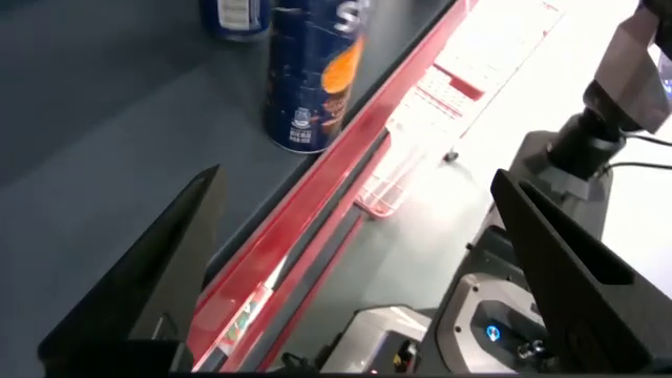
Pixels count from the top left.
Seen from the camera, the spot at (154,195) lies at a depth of 0.233 m.
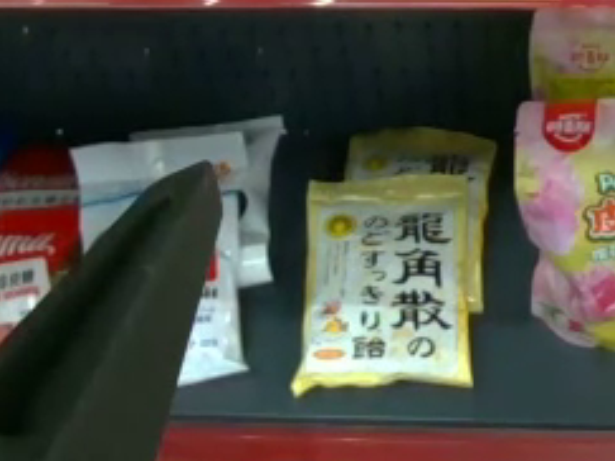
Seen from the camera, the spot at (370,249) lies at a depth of 0.657 m.
